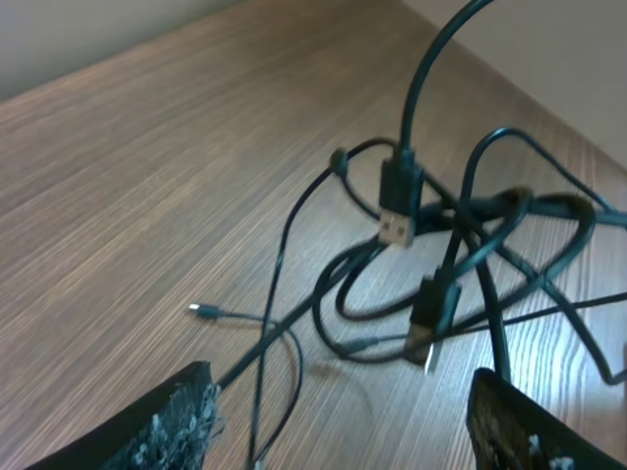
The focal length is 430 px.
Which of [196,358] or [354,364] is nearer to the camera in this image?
[196,358]

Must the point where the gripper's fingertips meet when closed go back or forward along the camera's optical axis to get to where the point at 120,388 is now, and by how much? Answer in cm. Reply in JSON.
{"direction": "forward", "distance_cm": 21.5}

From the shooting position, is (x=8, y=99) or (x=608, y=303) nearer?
(x=8, y=99)

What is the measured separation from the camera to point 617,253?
64.1cm

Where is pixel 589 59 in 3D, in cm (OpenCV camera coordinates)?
(50.9, -32.4, 73.6)

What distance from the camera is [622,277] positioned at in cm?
61.0

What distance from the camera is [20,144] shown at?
384 millimetres

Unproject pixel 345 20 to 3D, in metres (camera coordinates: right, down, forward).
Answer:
(0.055, -0.364, 0.713)

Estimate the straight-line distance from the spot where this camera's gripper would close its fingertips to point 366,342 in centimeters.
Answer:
31.3

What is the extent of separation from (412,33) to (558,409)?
67.3cm

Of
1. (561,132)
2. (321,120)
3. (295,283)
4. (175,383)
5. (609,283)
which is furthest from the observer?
(561,132)

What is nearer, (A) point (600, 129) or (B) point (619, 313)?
(B) point (619, 313)

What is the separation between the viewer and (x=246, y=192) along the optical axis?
1.452 ft

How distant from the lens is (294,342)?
37.3 centimetres

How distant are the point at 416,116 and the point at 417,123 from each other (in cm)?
1.5

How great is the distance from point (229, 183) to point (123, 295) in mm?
153

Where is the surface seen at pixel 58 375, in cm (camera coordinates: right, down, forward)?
(-17.4, 9.6, 30.1)

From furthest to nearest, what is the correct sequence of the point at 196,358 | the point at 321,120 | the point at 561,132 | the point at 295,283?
the point at 561,132
the point at 321,120
the point at 295,283
the point at 196,358

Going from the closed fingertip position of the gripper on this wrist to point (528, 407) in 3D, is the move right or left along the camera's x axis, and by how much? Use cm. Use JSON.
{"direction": "right", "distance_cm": 3.0}

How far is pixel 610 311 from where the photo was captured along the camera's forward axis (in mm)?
556

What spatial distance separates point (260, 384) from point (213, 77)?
14.29 inches

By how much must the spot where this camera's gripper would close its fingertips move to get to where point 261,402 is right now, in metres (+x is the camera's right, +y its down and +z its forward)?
(-0.047, 0.098, 0.242)

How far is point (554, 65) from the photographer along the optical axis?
0.775m

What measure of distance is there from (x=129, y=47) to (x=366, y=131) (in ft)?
0.982

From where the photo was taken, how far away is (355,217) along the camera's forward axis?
0.479m

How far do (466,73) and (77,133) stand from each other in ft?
2.177

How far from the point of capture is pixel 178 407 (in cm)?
7.7
